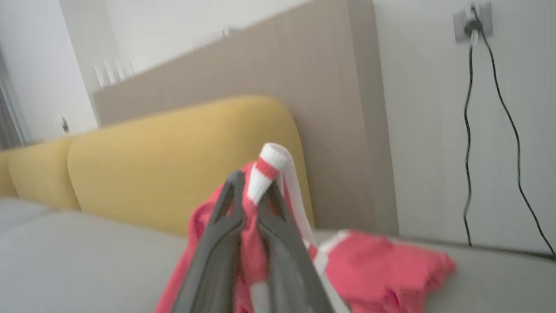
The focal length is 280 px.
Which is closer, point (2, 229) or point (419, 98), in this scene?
point (419, 98)

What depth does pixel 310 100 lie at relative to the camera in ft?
2.702

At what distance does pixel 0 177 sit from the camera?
1.813m

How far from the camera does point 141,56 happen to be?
5.103 feet

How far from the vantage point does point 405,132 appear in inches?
36.81

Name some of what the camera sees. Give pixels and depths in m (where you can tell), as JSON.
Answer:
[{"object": "garment", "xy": [254, 252]}, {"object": "grey sofa seat", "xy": [25, 271], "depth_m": 0.618}, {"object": "yellow backrest", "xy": [157, 168], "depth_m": 0.795}]

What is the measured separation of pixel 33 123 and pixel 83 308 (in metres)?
2.502

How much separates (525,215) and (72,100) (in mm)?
2200

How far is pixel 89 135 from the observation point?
3.785 feet

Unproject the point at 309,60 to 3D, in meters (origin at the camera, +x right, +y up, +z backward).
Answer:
(0.087, 0.268, -0.792)

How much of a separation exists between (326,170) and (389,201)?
0.795 feet

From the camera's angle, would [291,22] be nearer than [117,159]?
Yes

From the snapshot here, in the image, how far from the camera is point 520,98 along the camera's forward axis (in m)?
0.768

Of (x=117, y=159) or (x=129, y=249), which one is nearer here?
(x=129, y=249)

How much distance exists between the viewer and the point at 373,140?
2.711ft

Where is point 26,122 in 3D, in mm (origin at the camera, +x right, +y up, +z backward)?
(-2260, 309, -2264)

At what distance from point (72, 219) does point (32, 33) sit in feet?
5.038

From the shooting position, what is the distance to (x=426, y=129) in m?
0.902
